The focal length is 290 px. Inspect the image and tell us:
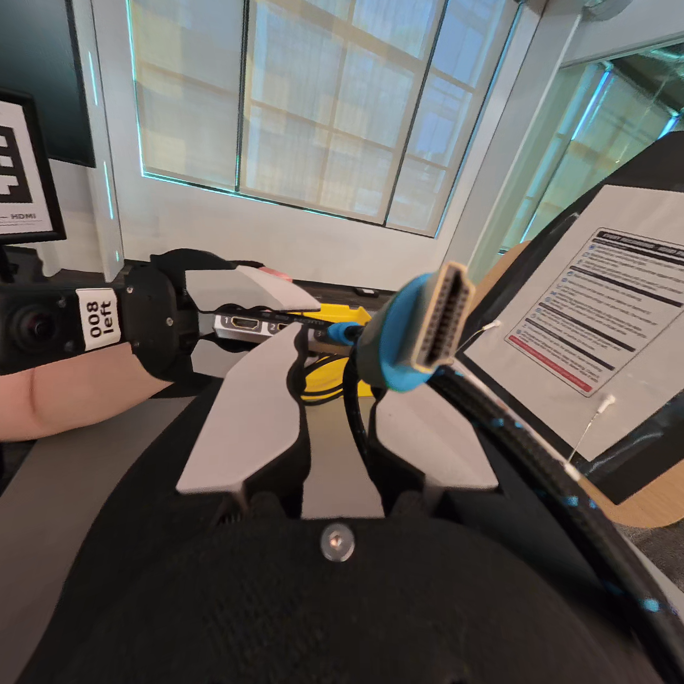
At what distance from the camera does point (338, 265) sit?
10.439ft

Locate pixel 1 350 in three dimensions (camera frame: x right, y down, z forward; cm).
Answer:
(-16.3, 0.4, 13.8)

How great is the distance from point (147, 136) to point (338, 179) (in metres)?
1.573

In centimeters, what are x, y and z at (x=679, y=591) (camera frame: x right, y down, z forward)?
(43.3, 32.0, 36.8)

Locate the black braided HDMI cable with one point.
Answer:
(526,444)

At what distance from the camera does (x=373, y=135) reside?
106.47 inches

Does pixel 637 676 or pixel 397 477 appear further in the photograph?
pixel 397 477

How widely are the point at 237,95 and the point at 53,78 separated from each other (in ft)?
5.585

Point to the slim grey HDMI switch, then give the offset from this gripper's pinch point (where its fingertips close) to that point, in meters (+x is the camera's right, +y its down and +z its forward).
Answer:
(241, 325), offset (-0.057, -0.003, 0.020)

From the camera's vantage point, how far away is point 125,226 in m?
2.376

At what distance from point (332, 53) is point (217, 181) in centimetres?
137.6

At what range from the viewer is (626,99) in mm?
3361

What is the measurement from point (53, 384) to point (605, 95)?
525.8cm

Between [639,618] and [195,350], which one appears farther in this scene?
[195,350]

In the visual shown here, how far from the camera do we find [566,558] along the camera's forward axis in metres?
0.052

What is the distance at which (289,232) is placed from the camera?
9.303 ft

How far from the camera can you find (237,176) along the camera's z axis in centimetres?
251.0

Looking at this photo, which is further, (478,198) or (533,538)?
(478,198)

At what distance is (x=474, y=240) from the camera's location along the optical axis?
319.1cm
